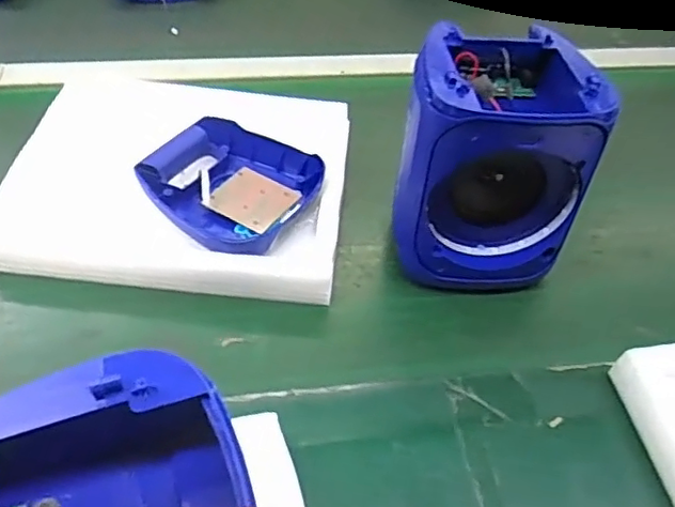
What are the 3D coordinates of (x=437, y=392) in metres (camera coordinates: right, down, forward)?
(0.092, 0.127, 0.586)

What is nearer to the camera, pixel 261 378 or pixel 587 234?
pixel 261 378

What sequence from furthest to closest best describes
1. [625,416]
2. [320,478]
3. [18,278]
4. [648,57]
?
[648,57], [18,278], [625,416], [320,478]

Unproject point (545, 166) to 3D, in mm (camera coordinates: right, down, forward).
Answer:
(203, -85, 624)

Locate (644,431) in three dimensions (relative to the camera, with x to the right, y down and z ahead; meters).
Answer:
(0.276, 0.160, 0.575)

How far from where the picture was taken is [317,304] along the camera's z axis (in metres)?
0.657

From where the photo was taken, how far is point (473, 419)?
0.565 metres

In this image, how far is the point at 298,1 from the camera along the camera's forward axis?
1088 millimetres

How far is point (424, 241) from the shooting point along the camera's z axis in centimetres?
63.5

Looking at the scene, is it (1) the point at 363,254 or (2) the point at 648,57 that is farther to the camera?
(2) the point at 648,57

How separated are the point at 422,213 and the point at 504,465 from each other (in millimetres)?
237

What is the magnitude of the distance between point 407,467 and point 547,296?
0.267 m

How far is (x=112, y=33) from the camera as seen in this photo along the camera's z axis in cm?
100.7

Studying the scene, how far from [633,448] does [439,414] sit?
0.574 ft

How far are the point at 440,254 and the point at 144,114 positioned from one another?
412 mm

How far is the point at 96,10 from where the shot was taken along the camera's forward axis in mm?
1038

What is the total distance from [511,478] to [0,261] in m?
0.533

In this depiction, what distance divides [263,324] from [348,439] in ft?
0.523

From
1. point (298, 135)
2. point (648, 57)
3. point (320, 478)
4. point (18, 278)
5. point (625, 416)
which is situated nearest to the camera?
point (320, 478)

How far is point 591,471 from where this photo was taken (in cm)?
54.2

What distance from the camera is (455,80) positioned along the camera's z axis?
54.4cm

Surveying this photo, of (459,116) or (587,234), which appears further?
(587,234)

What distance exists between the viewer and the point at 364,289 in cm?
67.6
